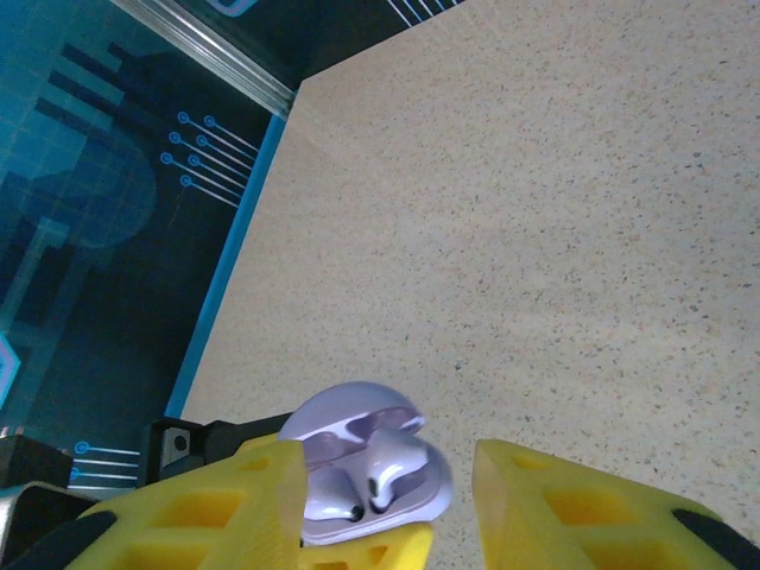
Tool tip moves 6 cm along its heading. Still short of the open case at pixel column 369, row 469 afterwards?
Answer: No
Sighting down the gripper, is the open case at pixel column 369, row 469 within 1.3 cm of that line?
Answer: No
